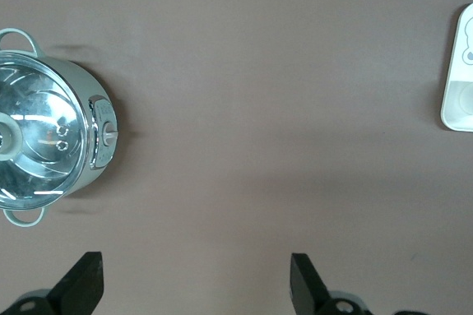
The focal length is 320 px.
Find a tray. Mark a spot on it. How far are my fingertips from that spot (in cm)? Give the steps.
Where the fingertips would meet: pixel (196, 270), depth ≈ 16.4 cm
Tray: pixel (461, 72), depth ≈ 55.6 cm
Forward = object depth − fingertip depth = 55.6 − 16.4 = 39.2 cm
Right of the fingertips ≈ 44.2 cm
Down from the fingertips ≈ -19.8 cm
Distance = √(forward² + right² + down²) = √(39.2² + 44.2² + (-19.8)²) = 62.3 cm
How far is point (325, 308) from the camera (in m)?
0.111
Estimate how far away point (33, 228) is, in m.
0.653
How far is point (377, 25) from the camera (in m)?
0.557
